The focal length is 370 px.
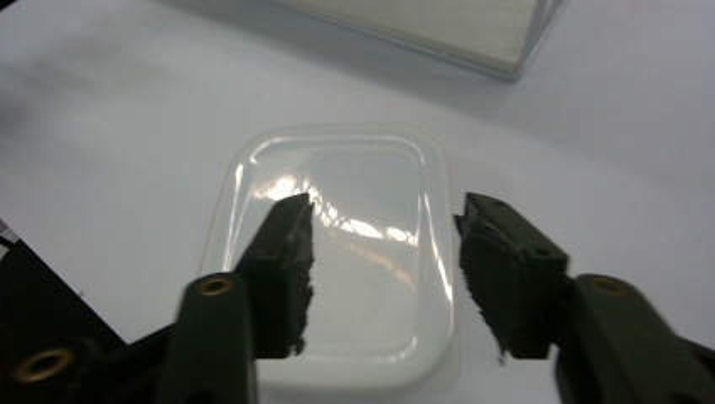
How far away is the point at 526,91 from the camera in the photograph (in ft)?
0.87

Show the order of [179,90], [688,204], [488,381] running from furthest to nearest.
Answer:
[179,90], [688,204], [488,381]

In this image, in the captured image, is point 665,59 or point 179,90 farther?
point 179,90

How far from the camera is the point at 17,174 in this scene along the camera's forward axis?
0.991ft

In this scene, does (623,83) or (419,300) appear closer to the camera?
(419,300)

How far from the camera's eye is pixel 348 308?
210 mm

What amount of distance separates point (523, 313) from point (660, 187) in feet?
0.68

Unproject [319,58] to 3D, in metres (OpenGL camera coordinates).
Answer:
(-0.032, 0.126, -0.317)

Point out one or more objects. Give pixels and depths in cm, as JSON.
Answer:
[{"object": "lid", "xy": [338, 253], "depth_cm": 22.7}]

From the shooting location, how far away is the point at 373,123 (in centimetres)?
27.4

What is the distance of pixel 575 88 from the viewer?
0.851 ft

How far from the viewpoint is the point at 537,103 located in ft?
0.85

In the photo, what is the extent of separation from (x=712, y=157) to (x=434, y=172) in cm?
16.6

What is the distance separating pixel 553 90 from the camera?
262 millimetres

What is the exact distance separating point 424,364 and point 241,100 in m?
0.25

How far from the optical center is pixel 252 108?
30.1cm

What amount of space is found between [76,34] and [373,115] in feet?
1.15

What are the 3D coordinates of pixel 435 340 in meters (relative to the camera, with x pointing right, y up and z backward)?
(0.042, -0.073, -0.194)
